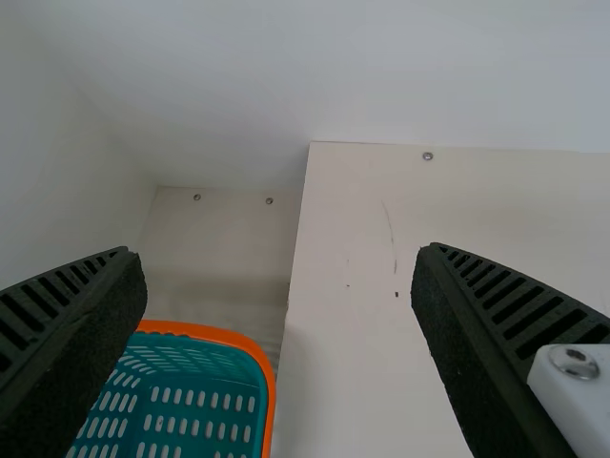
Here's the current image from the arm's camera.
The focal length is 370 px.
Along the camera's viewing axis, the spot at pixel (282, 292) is 63.0 centimeters out.
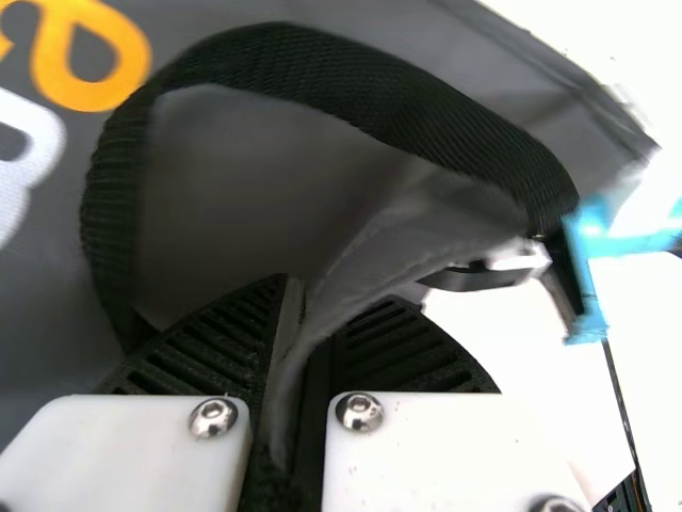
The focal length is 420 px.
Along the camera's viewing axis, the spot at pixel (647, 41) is 66.3 centimeters out.
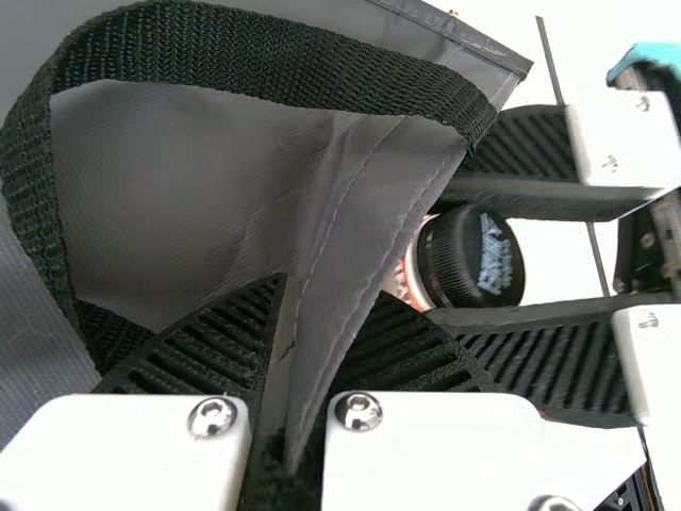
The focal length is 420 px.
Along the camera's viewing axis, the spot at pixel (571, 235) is 50.9 centimeters out.
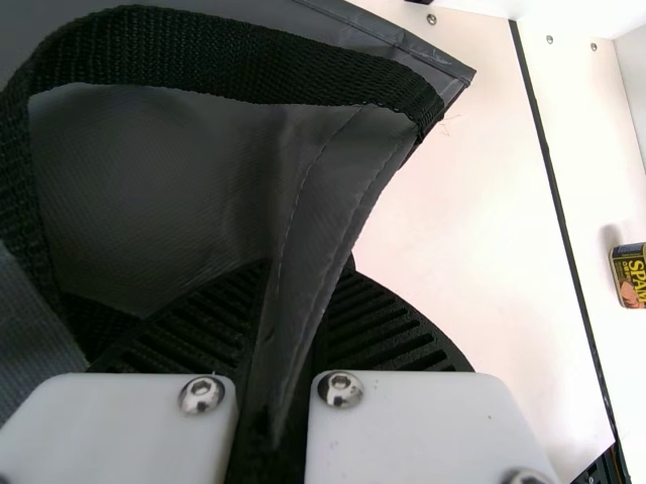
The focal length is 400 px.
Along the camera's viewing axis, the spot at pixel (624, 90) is 67.9 centimeters out.
